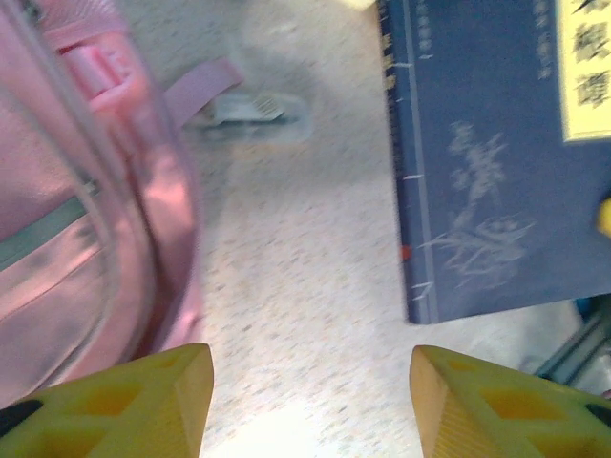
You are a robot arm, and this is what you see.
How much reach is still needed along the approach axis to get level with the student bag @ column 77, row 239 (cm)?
6.8 cm forward.

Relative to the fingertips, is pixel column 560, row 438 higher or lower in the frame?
Pixel column 560, row 438 is lower in the frame.

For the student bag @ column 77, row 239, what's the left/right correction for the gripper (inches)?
Roughly 3.9 in left for the student bag @ column 77, row 239.

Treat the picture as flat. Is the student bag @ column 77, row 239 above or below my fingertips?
In the picture, the student bag @ column 77, row 239 is above the fingertips.

